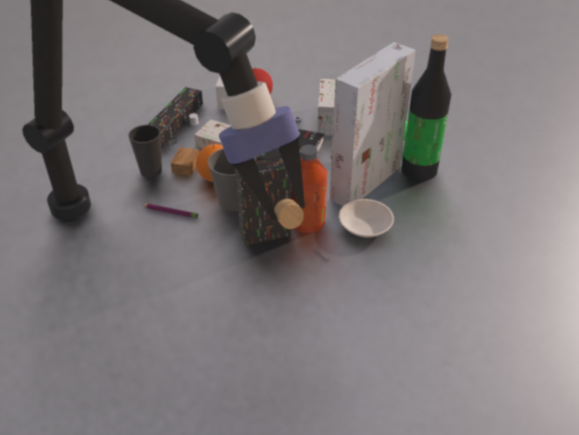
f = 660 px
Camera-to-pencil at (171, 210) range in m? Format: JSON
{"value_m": 1.28}
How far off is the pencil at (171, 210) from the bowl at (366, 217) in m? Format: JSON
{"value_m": 0.38}
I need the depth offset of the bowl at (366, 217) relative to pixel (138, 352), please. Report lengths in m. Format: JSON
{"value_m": 0.23}
